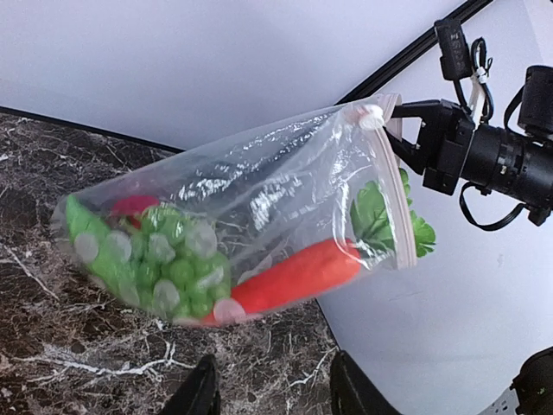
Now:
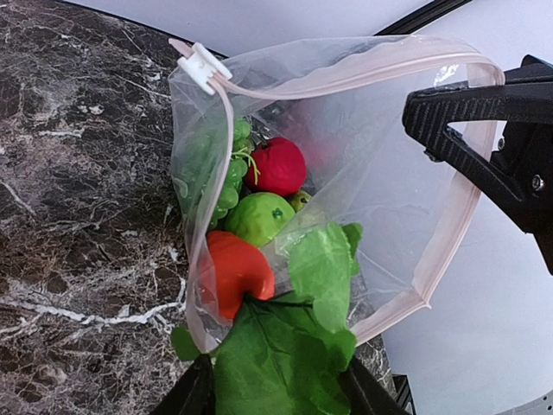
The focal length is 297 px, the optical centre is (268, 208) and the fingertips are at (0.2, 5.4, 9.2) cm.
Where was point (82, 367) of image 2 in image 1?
[97, 404]
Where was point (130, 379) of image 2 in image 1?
[132, 413]
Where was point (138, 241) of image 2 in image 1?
[133, 316]
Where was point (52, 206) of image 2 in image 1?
[70, 293]
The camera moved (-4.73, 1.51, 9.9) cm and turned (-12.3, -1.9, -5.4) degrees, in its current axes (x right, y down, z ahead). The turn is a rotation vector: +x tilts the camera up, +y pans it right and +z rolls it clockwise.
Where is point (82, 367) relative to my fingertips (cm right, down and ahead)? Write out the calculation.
In image 1: (97, 404)
Lens distortion: too large to triangulate
Estimated depth ≈ 16.4 cm
Right of the camera ≈ -13.5 cm
Down from the camera ≈ 11.4 cm
From the fingertips = (right, down, depth) - fingertips = (-13.5, 11.4, 16.4) - (0.2, 5.4, 9.2) = (-13.7, 6.0, 7.2) cm
Between the fingers? no
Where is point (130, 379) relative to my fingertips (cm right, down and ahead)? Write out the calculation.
In image 1: (132, 413)
Lens distortion: too large to triangulate
Estimated depth ≈ 18.7 cm
Right of the camera ≈ -10.8 cm
Down from the camera ≈ 13.2 cm
From the fingertips = (right, down, depth) - fingertips = (-10.8, 13.2, 18.7) - (0.2, 5.4, 9.2) = (-11.0, 7.8, 9.5) cm
Between the fingers? no
